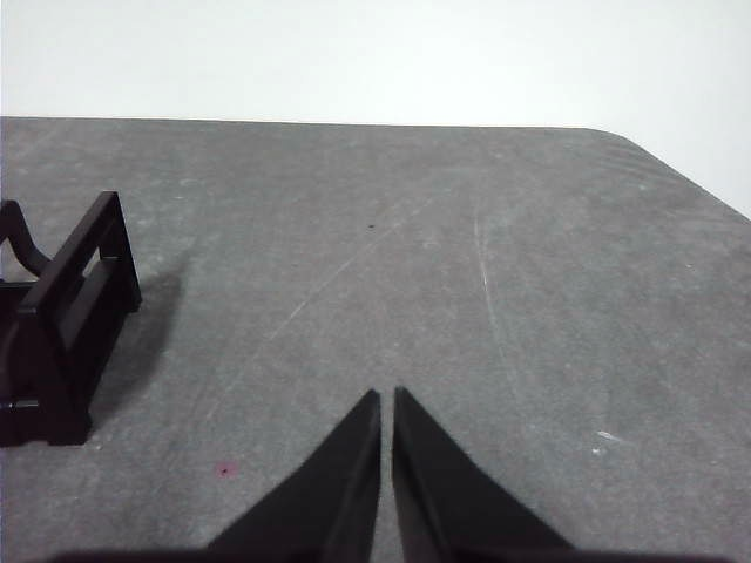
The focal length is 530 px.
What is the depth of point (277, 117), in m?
0.67
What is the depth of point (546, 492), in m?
0.24
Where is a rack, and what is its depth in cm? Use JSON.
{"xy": [59, 330], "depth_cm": 23.1}
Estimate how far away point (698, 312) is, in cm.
37.8
